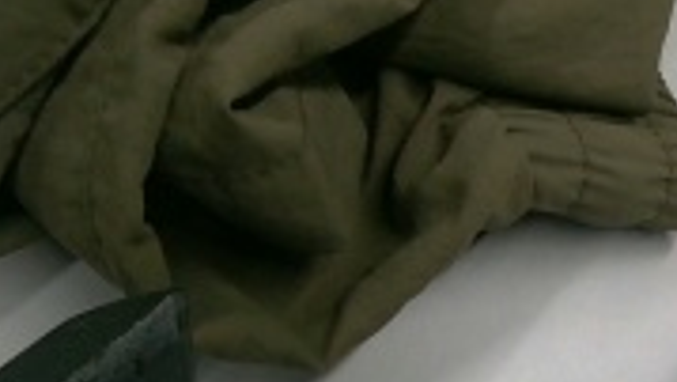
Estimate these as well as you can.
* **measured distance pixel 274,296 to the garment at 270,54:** 4.0 cm
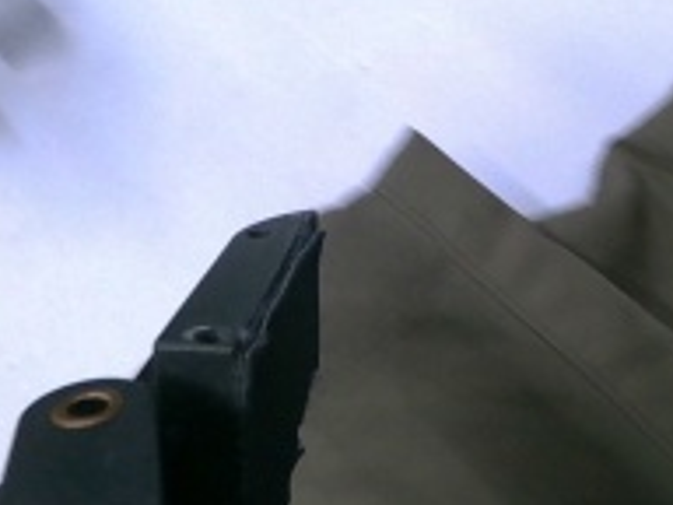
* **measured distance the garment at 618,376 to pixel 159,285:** 12.1 cm
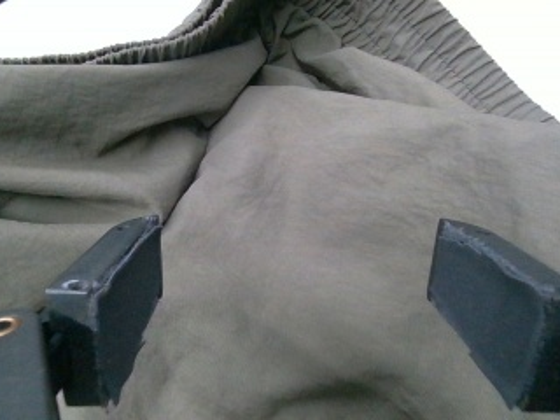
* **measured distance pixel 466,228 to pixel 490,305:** 2.0 cm
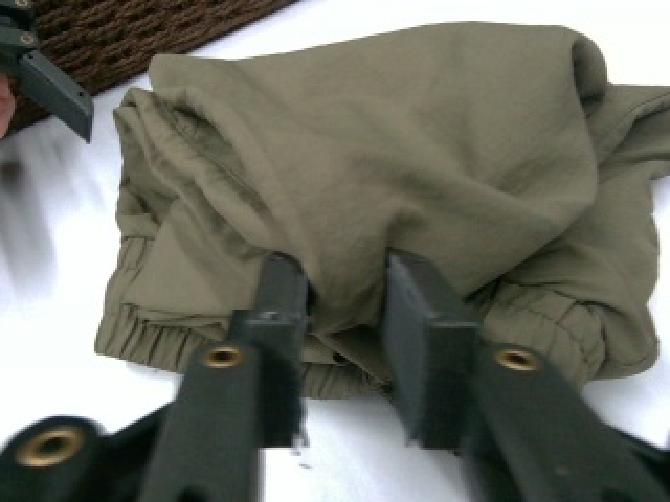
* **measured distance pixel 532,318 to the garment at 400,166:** 4.6 cm
